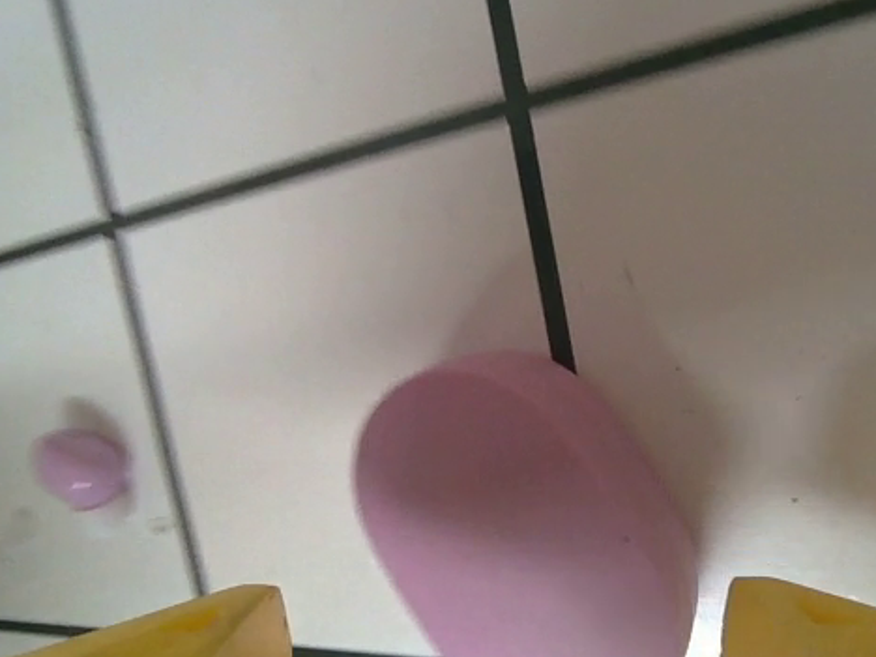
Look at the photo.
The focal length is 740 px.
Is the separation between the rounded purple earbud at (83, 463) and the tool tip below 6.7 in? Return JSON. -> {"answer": true}
